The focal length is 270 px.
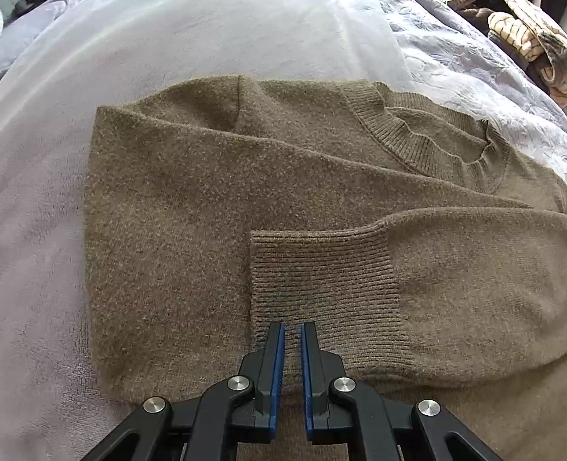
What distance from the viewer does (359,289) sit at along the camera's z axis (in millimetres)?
127

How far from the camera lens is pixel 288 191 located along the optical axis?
0.468 ft

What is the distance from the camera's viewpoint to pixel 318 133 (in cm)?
16.2

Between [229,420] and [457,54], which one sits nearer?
[229,420]

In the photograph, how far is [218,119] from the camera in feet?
0.499

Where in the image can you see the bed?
(18, 233)

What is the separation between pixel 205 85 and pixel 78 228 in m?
0.115

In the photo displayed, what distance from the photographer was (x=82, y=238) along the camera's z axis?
117 millimetres

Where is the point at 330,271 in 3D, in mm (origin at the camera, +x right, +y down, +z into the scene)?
(23, 20, 129)

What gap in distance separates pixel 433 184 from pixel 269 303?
0.129m

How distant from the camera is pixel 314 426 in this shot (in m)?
0.059

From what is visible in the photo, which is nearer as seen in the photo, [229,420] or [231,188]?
[229,420]

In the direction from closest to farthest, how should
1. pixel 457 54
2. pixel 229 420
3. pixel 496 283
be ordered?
pixel 229 420, pixel 496 283, pixel 457 54

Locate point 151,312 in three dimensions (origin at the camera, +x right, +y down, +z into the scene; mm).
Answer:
(-60, 36, 108)

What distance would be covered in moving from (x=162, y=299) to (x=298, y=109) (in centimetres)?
13.9

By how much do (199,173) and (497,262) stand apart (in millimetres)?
194

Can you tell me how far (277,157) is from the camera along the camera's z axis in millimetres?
146

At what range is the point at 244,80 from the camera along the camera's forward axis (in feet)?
0.522

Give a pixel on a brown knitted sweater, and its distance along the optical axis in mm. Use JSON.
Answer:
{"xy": [212, 207], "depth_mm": 133}
